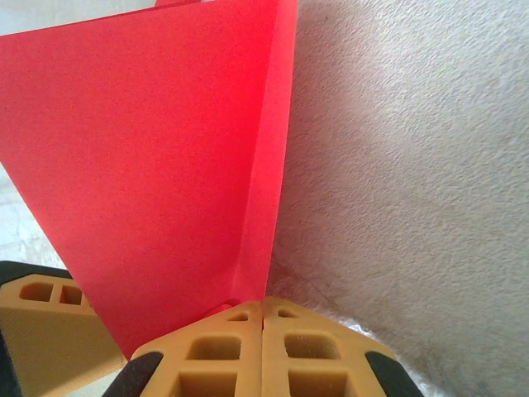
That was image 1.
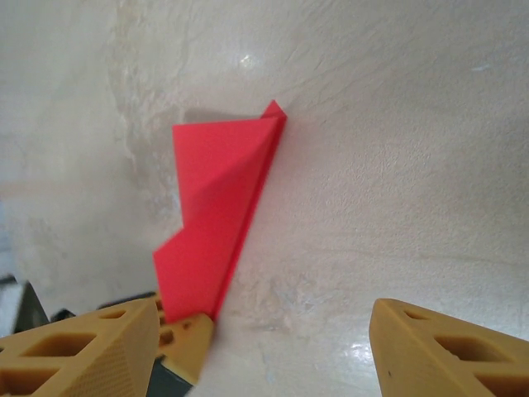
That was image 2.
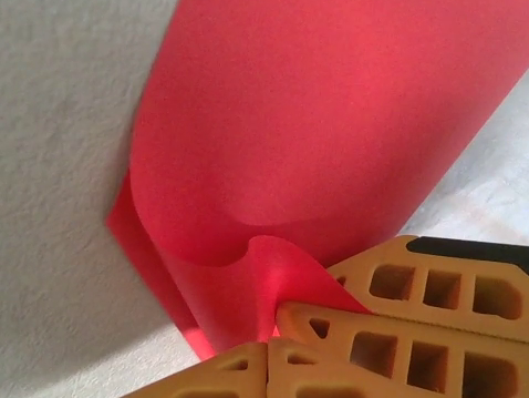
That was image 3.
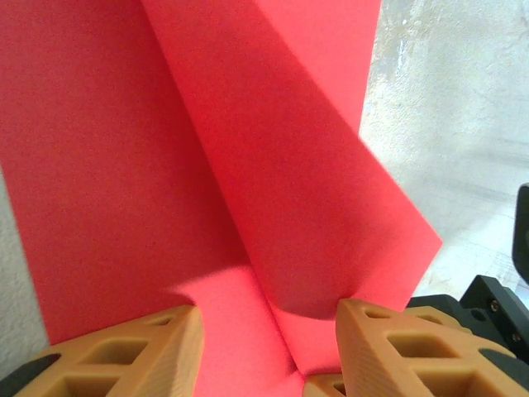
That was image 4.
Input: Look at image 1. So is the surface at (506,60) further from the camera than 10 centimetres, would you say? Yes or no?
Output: no
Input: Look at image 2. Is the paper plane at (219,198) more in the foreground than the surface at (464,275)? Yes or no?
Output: no
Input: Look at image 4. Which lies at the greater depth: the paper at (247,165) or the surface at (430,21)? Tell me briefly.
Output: It's the surface at (430,21).
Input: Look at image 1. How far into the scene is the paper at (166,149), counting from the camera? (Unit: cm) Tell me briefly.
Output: It's roughly 9.2 centimetres from the lens.
